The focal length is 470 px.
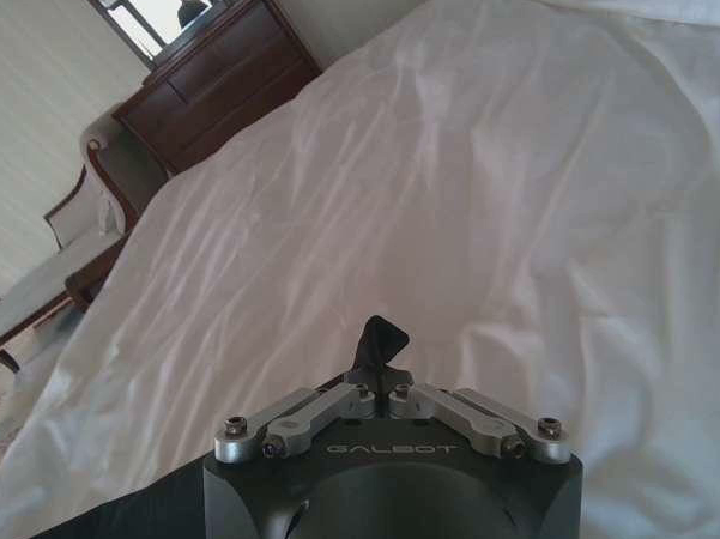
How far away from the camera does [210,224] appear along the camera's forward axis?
96.8 cm

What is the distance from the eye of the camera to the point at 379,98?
91.6 centimetres

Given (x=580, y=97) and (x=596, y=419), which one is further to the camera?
(x=580, y=97)

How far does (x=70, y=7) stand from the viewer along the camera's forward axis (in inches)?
109.81

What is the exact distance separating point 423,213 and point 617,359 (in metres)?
0.286

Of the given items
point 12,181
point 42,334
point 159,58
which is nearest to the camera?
point 159,58

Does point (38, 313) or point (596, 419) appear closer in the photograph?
point (596, 419)

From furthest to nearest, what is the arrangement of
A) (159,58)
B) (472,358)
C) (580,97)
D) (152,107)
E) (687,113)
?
1. (159,58)
2. (152,107)
3. (580,97)
4. (687,113)
5. (472,358)

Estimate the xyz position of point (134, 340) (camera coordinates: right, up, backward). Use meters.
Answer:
(-0.377, -0.120, -0.775)

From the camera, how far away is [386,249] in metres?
0.539

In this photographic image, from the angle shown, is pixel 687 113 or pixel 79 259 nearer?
pixel 687 113

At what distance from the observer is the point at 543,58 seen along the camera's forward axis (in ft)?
2.089

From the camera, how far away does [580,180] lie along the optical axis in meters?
0.442

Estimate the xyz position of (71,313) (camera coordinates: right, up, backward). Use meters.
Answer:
(-2.190, -0.332, -3.491)

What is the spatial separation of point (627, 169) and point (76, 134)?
362.6 centimetres

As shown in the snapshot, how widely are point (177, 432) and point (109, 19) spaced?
123.62 inches

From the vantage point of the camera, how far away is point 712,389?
0.265m

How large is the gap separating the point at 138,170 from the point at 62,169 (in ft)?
2.559

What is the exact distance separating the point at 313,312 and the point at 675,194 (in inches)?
14.25

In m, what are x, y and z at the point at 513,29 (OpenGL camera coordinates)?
(0.246, 0.387, -0.752)

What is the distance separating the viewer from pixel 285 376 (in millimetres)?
491

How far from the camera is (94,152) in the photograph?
8.423ft

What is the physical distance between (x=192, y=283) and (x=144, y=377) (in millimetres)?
194
